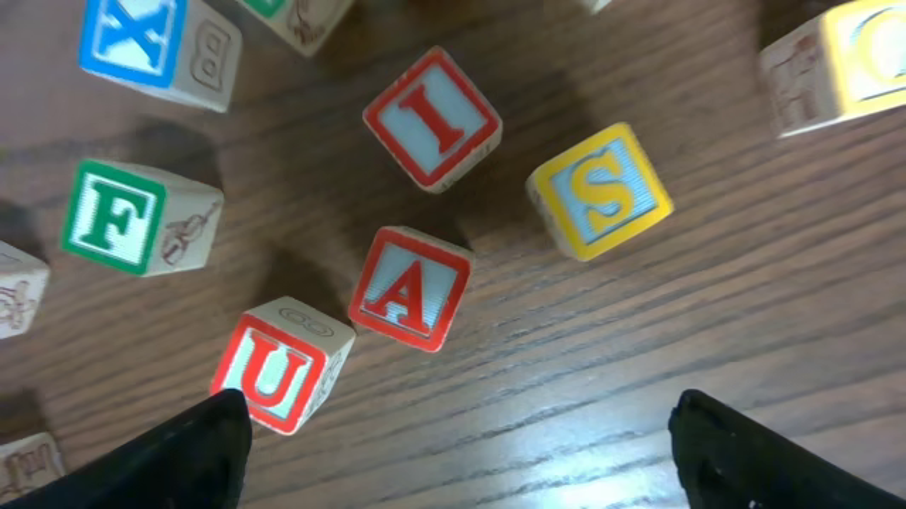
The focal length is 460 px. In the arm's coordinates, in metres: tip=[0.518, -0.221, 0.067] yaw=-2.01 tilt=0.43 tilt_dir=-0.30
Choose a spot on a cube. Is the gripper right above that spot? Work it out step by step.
Cube: pixel (143, 218)
Going straight down, the gripper lands at: (465, 342)
Offset right in the picture ≈ -0.098 m
Offset up in the picture ≈ 0.042 m
Picture right, in the arm's axes = (cos(yaw), sin(yaw)) = (cos(-2.01), sin(-2.01)) = (-0.425, -0.905)
Picture up, in the arm's axes = (-sin(yaw), cos(yaw)) = (0.905, -0.425)
Move = offset right × picture right + offset up × picture up = -0.098 × (-0.425, -0.905) + 0.042 × (0.905, -0.425) = (0.080, 0.071) m
Target = tip + move = (0.518, -0.221) + (0.080, 0.071) = (0.598, -0.150) m
Length of the move = √(0.080² + 0.071²) = 0.107 m
Lined up (within 0.02 m)? 0.107 ≥ 0.02, so no
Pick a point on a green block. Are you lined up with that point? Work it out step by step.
Green block: pixel (118, 200)
Going straight down, the gripper lands at: (465, 342)
Offset right in the picture ≈ -0.107 m
Offset up in the picture ≈ 0.048 m
Picture right, in the arm's axes = (cos(yaw), sin(yaw)) = (cos(-2.01), sin(-2.01)) = (-0.425, -0.905)
Picture up, in the arm's axes = (-sin(yaw), cos(yaw)) = (0.905, -0.425)
Move = offset right × picture right + offset up × picture up = -0.107 × (-0.425, -0.905) + 0.048 × (0.905, -0.425) = (0.089, 0.076) m
Target = tip + move = (0.518, -0.221) + (0.089, 0.076) = (0.607, -0.145) m
Length of the move = √(0.089² + 0.076²) = 0.117 m
Lined up (within 0.02 m)? 0.117 ≥ 0.02, so no
